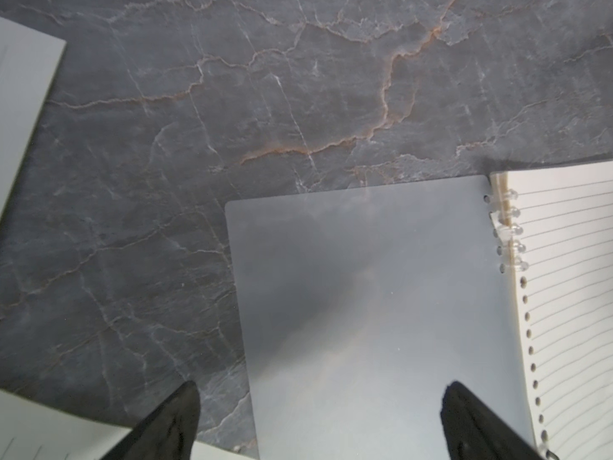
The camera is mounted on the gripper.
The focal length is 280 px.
Q1. How far sideways must you move the gripper to be aligned with the page located at <587, 336>? Report lengths in cm. Answer in JSON. Count right as positive.
A1. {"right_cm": 18.0}

Q2. Would moving the gripper 20 centimetres in its pointing direction leave it still before the page located at <587, 336>? Answer in JSON.
A2. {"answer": false}

